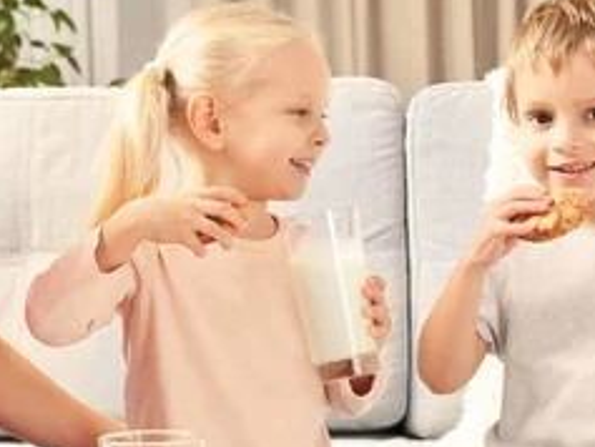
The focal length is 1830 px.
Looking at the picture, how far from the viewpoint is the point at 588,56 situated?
2.01 metres

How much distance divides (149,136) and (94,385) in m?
0.75

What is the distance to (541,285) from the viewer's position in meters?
2.11

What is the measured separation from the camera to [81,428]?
1830mm

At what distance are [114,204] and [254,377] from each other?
0.85 ft

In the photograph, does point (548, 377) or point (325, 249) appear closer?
point (325, 249)

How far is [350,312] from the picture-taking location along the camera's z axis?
176 centimetres

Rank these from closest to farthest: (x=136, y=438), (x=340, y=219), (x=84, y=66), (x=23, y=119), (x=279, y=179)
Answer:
(x=136, y=438) < (x=340, y=219) < (x=279, y=179) < (x=23, y=119) < (x=84, y=66)

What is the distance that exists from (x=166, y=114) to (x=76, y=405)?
0.42m

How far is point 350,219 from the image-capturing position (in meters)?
1.74

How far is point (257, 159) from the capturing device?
6.72ft

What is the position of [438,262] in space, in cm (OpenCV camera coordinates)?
(22, 6, 289)

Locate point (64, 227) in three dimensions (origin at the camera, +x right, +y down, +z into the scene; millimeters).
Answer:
(-358, 6, 2798)

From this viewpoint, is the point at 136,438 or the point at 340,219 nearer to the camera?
the point at 136,438

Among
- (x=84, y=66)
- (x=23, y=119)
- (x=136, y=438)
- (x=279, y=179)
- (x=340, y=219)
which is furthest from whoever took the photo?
(x=84, y=66)

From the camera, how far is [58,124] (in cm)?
281

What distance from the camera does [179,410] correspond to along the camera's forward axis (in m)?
2.02

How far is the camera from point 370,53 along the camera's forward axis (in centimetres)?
486

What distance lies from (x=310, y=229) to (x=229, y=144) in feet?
1.15

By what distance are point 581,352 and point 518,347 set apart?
73 millimetres

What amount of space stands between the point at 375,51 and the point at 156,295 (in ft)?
9.60

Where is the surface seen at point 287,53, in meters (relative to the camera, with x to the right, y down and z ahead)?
(-0.01, -0.19, 2.08)
